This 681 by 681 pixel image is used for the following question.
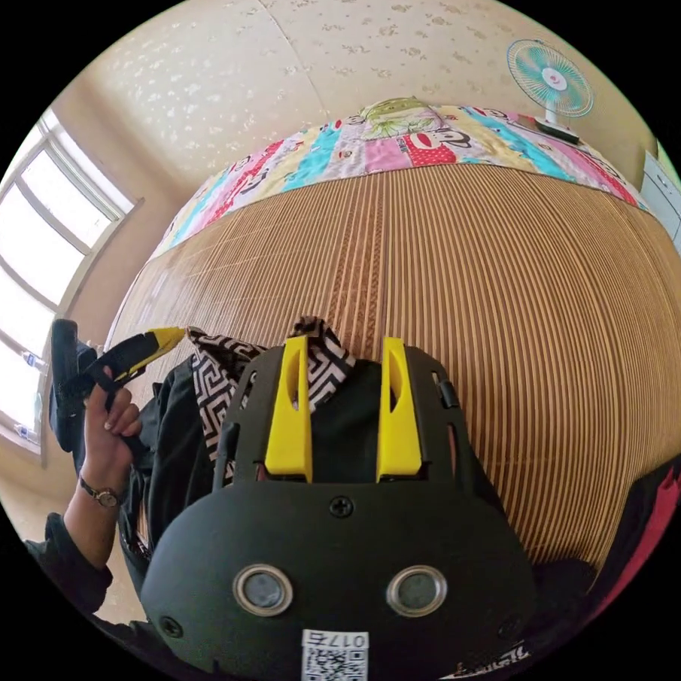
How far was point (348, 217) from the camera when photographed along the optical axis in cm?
42.0

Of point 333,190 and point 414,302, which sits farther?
point 333,190

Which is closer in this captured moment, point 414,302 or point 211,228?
point 414,302

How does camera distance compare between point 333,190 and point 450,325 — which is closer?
point 450,325

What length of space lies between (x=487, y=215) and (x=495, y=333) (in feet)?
0.853

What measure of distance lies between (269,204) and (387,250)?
47.6 centimetres

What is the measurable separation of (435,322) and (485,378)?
0.099 meters

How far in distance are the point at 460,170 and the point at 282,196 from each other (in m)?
0.524

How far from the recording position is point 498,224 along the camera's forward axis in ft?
0.973

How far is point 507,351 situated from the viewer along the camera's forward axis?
0.221 meters

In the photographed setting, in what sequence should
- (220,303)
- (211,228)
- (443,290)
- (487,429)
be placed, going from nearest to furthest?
(487,429) < (443,290) < (220,303) < (211,228)

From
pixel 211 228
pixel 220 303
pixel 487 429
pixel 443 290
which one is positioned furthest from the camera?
pixel 211 228

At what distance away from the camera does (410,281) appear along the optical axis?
30.6cm

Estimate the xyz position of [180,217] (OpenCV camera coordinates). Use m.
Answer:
(-1.101, -0.854, 1.067)

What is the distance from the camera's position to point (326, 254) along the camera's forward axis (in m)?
0.388

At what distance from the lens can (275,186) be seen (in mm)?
639

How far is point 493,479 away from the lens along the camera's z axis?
0.168m

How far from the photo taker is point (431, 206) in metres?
0.361

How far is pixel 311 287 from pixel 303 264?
2.69 inches

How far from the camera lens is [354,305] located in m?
0.319

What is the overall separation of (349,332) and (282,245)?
29.4 centimetres

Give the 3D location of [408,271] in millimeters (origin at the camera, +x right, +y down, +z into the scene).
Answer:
(106, -110, 315)

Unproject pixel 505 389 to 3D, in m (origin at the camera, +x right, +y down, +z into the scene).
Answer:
(0.198, 0.057, 0.205)
